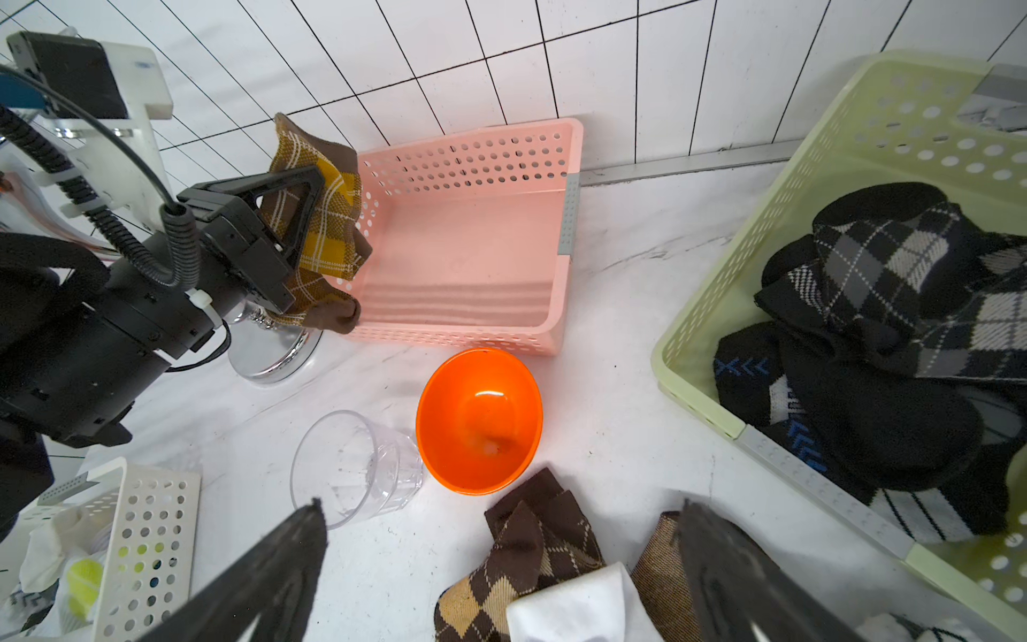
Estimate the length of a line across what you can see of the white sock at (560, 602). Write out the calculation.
Physical size ~ 8.4 cm
Edge pixels: (513, 602), (641, 602)
Size in the image = 641 - 513 = 128 px
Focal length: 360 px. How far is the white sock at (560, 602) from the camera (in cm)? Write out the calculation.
Distance = focal length * physical size / size in the image = 360 * 8.4 / 128 = 23.6 cm
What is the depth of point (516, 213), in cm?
43.3
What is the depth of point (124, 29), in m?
0.370
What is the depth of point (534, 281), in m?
0.391
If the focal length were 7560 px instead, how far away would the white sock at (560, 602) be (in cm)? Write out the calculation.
Distance = focal length * physical size / size in the image = 7560 * 8.4 / 128 = 496.1 cm
